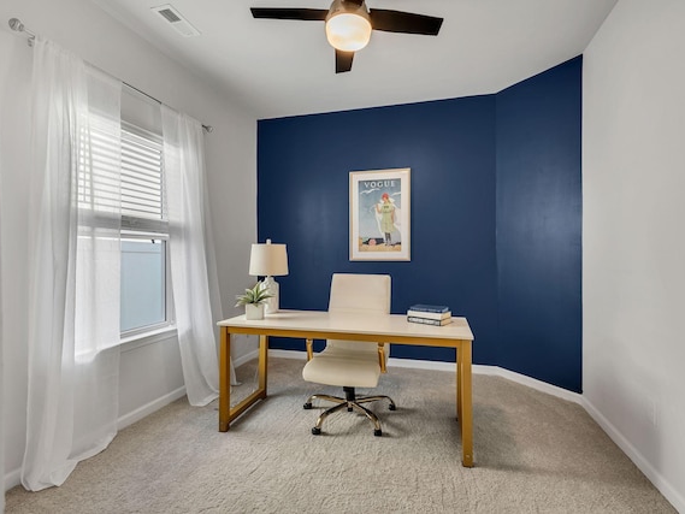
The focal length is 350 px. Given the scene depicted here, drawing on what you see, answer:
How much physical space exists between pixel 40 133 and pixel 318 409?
2.46m

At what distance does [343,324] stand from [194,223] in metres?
1.55

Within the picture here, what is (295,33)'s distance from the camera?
2526 mm

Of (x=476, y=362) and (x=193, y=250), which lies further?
(x=476, y=362)

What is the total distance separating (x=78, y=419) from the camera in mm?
2057

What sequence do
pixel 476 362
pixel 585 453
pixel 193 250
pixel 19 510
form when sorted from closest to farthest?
pixel 19 510 → pixel 585 453 → pixel 193 250 → pixel 476 362

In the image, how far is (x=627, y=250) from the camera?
84.2 inches

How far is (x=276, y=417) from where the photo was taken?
2.60 meters

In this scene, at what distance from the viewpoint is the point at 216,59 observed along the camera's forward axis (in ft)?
9.46

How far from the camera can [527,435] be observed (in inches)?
91.2

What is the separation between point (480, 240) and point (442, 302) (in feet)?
2.46

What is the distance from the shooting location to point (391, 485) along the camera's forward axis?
1828 millimetres

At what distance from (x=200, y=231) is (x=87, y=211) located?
0.91 m

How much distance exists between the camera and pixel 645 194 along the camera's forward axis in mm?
1964

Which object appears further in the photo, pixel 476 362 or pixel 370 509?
pixel 476 362

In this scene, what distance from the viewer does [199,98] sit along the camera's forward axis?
322cm

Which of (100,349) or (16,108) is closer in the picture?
(16,108)

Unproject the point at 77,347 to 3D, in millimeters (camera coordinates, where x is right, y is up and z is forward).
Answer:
(-1553, -530, 2075)

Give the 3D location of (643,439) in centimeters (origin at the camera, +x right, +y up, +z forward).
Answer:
(167, -101, 195)

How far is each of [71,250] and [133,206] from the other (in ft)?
2.26

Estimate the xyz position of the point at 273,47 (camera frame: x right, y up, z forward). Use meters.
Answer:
(-0.53, 1.61, 2.71)

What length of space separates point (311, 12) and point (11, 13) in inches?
60.4

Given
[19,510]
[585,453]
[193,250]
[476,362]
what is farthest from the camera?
[476,362]
